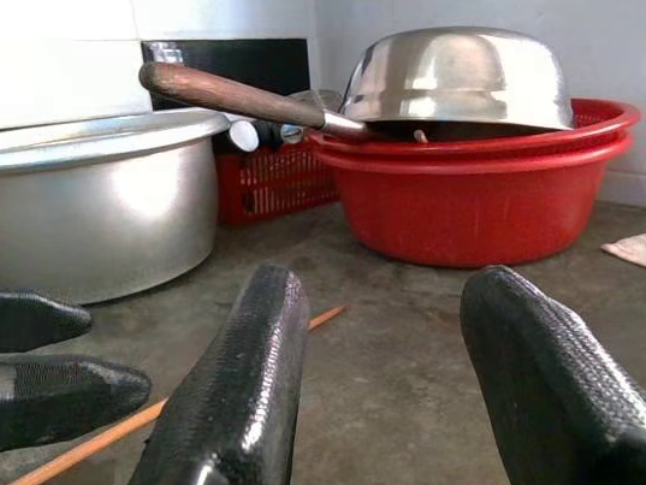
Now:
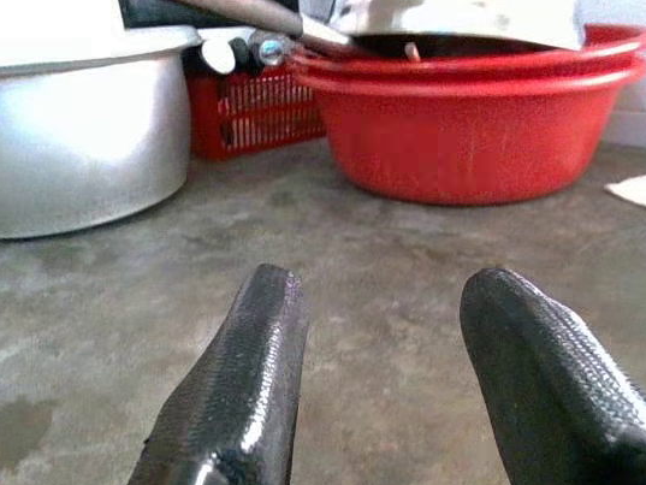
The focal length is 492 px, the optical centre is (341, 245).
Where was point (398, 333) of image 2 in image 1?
[419, 392]
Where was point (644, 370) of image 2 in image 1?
hidden
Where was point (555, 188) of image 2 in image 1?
[555, 249]
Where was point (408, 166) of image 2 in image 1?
[419, 234]
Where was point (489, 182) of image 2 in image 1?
[494, 246]
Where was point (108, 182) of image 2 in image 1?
[147, 254]
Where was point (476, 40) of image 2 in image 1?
[477, 123]
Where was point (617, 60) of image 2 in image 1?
[604, 137]
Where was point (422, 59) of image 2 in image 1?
[430, 142]
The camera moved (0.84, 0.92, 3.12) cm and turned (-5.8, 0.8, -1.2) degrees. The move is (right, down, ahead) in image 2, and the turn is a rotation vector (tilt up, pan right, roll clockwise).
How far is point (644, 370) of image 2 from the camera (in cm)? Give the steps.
Match in image 1: hidden, so can't triangulate
Depth by eye ≈ 19.6 cm
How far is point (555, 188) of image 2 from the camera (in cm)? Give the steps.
Match in image 1: (555, 249)
Lens distortion: small
Corrected for the turn = (555, 249) rotated by (5.8, -0.8, 1.2) degrees = (548, 204)
Disparity in y = 204 − 188 = 16 px
Pixels from centre = 204 − 245 = -41 px
Depth = (focal length × move down − pixels from centre × move ahead) ÷ disparity = (492 × 0.92 − (-41) × 3.12) ÷ 16 = (452.64 − (-127.92)) ÷ 16 = 580.56 ÷ 16 = 36.3 cm
